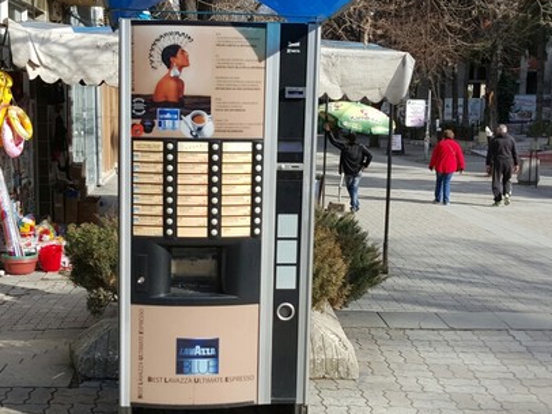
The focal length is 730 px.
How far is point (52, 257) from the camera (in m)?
8.50
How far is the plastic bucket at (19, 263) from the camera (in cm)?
825.0
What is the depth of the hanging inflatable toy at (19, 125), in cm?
806.2
